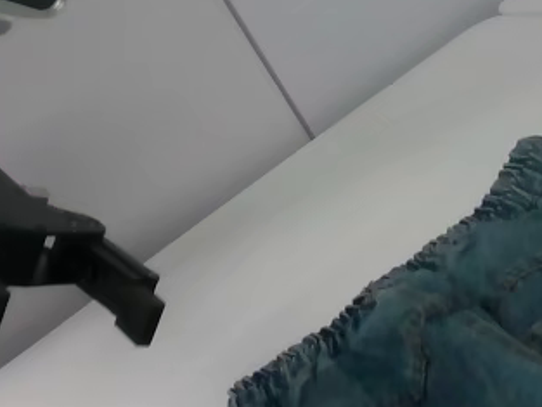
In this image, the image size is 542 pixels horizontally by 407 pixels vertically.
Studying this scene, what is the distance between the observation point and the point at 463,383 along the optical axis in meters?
0.481

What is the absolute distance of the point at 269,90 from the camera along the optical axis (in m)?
0.910

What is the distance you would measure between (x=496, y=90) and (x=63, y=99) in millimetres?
344

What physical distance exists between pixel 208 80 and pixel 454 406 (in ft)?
1.564

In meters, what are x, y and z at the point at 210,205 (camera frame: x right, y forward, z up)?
(-0.053, 0.921, -0.002)

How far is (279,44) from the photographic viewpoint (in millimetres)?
902

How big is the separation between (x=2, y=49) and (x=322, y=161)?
271 millimetres

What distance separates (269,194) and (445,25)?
0.778ft

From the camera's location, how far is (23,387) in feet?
2.652

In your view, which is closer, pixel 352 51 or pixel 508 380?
pixel 508 380

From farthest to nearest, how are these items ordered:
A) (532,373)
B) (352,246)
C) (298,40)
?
(298,40) → (352,246) → (532,373)

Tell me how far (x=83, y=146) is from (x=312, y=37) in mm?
218

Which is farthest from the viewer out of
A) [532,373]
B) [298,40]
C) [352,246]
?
[298,40]

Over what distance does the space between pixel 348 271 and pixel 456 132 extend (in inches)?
6.21

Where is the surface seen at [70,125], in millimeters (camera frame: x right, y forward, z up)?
(-164, 860, 64)

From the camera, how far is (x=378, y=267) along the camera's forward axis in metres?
0.654

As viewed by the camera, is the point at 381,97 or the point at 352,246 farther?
the point at 381,97

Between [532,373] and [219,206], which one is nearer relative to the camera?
[532,373]

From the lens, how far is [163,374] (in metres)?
0.692

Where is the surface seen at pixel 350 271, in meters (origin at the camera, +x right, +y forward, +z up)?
(0.051, 0.670, -0.043)

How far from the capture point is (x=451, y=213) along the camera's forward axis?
66.0 centimetres

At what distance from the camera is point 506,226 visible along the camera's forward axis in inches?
23.01

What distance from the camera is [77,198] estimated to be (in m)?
0.879
